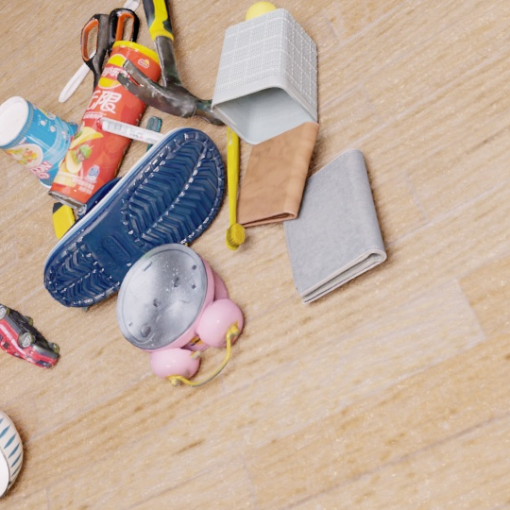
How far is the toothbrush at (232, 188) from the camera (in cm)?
93.7
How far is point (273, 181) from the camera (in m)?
0.89
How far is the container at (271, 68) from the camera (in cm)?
94.0
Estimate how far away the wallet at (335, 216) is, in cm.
83.8
